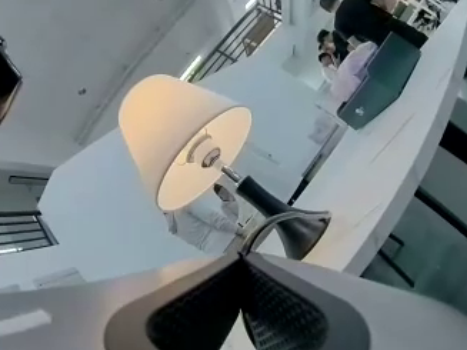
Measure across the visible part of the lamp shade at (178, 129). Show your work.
Real span ≈ 15.8 cm
Edge pixels: (149, 190), (200, 87)
Span in pixels = √((200 − 149)² + (190 − 87)²) = 115 px
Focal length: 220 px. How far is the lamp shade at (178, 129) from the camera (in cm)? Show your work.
Depth = focal length × real span ÷ span in pixels = 220 × 15.8 ÷ 115 = 30.2 cm
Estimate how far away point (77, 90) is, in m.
4.552
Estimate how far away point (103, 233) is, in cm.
230.2
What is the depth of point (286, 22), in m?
4.138
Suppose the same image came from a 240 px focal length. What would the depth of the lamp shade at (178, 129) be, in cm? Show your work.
Depth = focal length × real span ÷ span in pixels = 240 × 15.8 ÷ 115 = 33.0 cm
